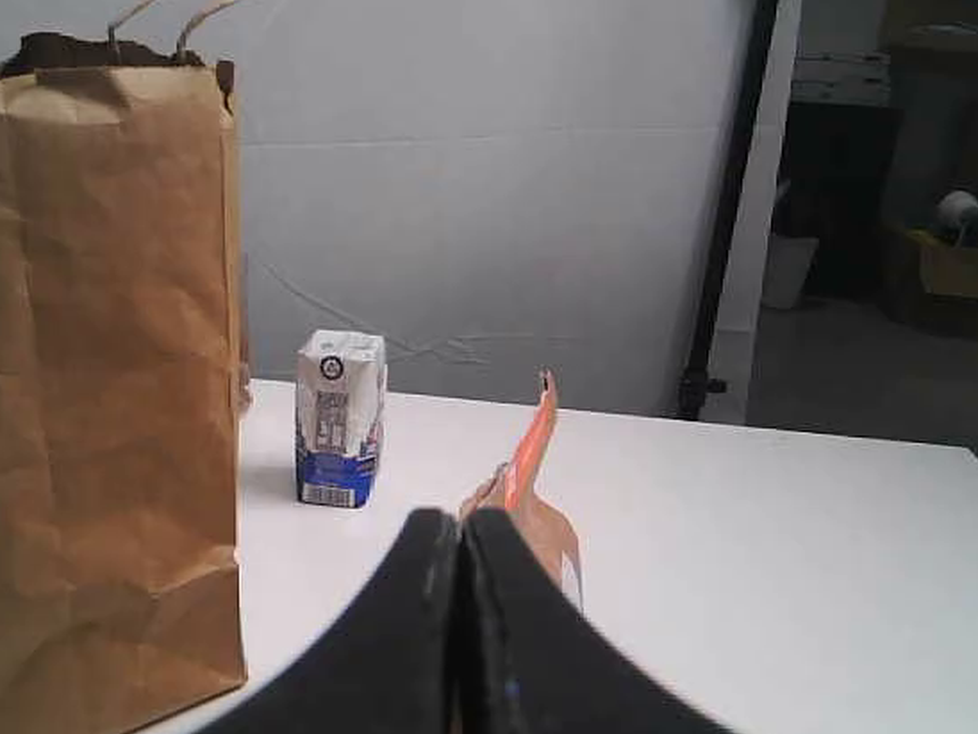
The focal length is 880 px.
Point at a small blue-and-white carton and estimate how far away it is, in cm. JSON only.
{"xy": [338, 420], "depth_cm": 50.9}
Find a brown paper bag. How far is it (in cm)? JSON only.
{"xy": [47, 427], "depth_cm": 29.3}
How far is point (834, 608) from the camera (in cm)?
47.8
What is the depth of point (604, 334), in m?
0.989
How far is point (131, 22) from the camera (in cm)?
86.6
